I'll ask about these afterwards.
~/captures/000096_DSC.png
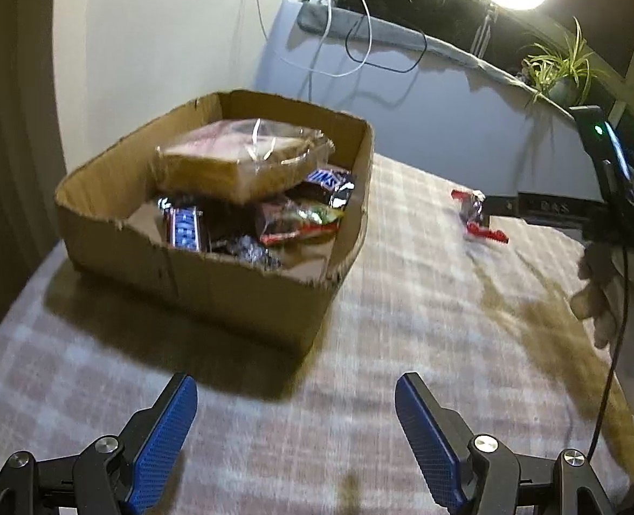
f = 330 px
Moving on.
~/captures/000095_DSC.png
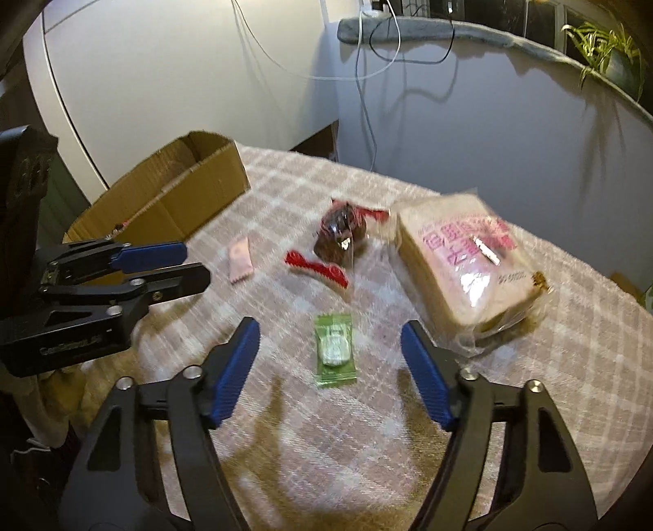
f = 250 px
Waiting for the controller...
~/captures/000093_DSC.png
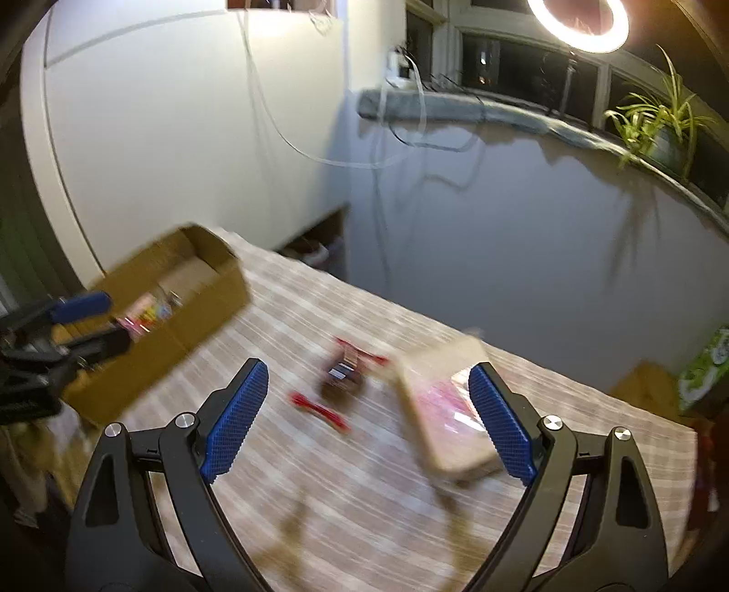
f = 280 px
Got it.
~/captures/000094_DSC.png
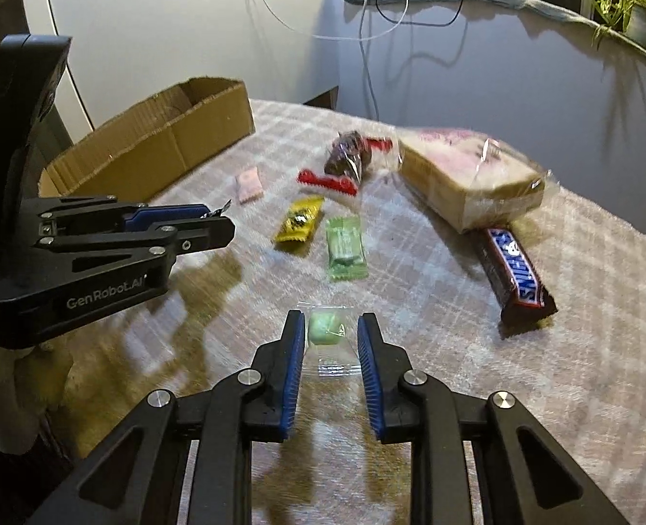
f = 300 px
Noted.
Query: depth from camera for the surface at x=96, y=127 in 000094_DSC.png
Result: about 12 inches
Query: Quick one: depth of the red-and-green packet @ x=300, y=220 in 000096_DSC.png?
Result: about 9 inches
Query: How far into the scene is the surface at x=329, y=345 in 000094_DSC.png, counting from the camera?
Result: about 6 inches
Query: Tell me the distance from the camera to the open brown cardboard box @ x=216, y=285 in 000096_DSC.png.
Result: about 6 inches
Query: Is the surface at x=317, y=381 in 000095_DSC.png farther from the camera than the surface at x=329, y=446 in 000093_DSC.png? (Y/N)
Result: N
